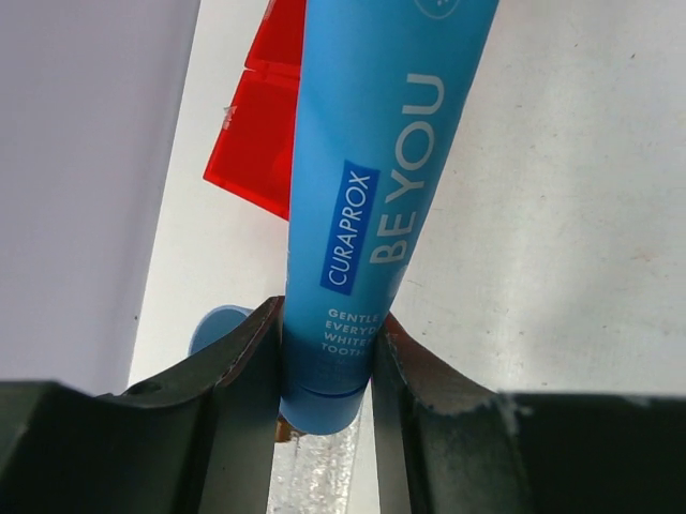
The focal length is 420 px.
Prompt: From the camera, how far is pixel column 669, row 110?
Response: Approx. 29 centimeters.

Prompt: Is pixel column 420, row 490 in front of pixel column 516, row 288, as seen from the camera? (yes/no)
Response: Yes.

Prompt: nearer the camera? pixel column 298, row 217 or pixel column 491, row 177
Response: Pixel column 298, row 217.

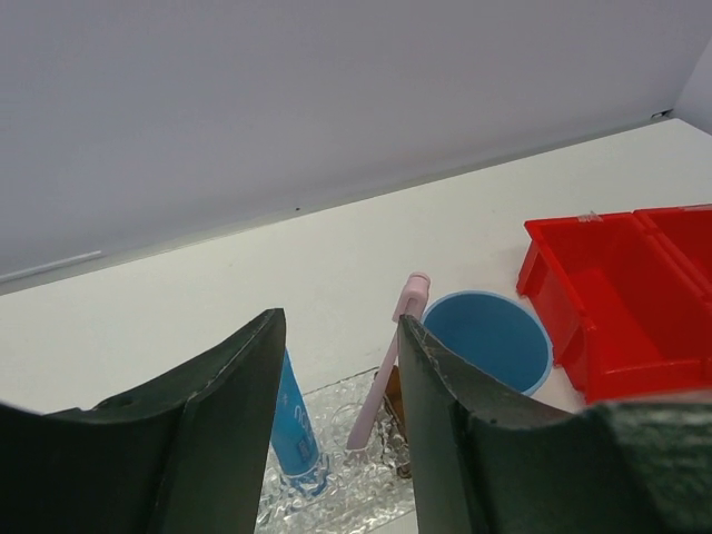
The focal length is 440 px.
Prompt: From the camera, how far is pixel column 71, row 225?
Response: Approx. 52 centimeters.

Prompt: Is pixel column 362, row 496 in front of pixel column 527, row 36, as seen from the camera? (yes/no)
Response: Yes.

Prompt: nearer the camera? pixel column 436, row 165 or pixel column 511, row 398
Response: Pixel column 511, row 398.

